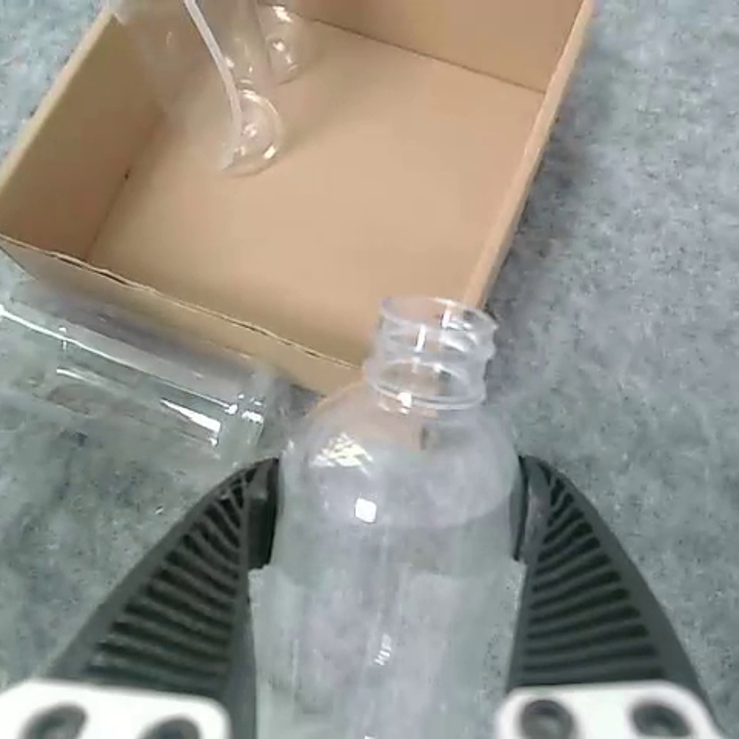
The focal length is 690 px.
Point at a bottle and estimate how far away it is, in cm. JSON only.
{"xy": [382, 576], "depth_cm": 12.8}
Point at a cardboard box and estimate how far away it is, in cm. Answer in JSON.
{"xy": [421, 116], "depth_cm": 29.2}
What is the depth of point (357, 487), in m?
0.13
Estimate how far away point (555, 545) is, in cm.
11.0
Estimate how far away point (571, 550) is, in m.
0.11
